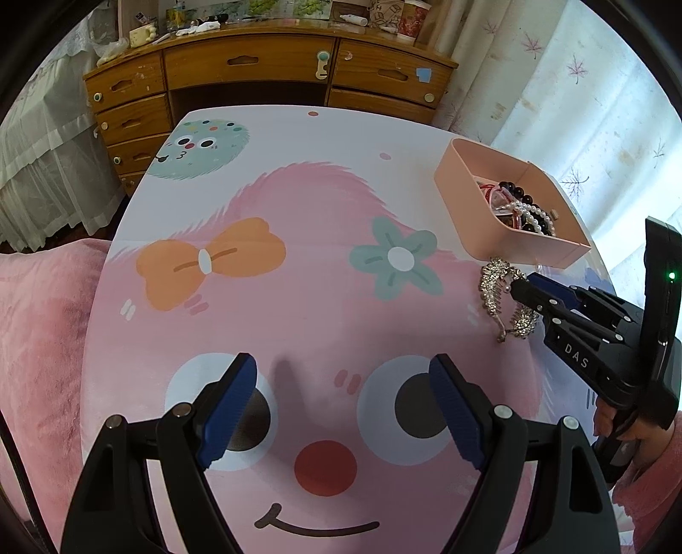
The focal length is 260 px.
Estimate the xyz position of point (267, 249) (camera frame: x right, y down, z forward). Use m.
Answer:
(-0.050, -0.027, 0.173)

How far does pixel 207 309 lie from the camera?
0.485 ft

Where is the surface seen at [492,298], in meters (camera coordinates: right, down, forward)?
(0.125, 0.007, 0.189)

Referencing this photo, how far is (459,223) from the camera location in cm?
21.1

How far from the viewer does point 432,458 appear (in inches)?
5.06

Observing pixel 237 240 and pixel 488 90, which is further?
pixel 488 90

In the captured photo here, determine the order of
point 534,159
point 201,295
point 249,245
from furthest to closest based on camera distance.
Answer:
1. point 534,159
2. point 249,245
3. point 201,295

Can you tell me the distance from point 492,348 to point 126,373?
25.4 centimetres

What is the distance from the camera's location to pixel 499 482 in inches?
1.64

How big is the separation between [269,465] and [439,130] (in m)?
0.43

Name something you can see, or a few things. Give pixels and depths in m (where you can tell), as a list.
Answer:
- box [465, 200]: 0.199 m
- pink blanket [47, 324]
- wooden dresser [256, 72]: 0.510 m

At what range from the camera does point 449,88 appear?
577mm

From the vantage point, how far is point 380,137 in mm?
268

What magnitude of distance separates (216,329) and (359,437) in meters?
0.10

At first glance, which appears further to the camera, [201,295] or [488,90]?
[488,90]

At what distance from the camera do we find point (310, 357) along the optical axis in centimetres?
14.7

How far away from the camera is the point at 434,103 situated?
0.62m

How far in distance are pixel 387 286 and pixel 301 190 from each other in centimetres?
10.6
